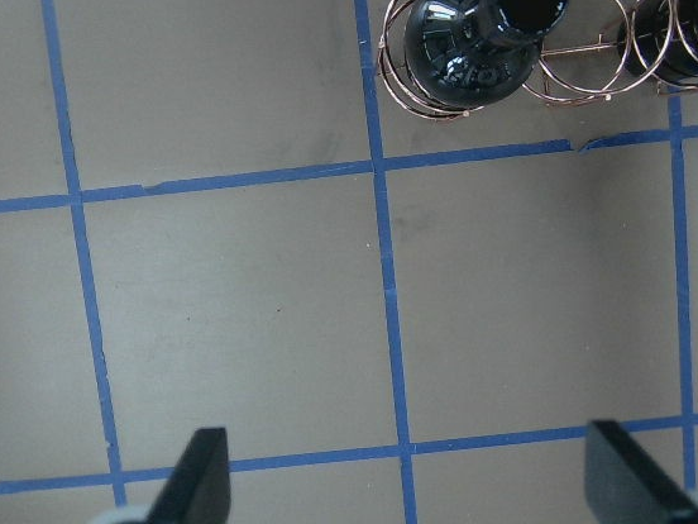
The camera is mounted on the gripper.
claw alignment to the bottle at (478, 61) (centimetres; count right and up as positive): [4.7, 12.5]
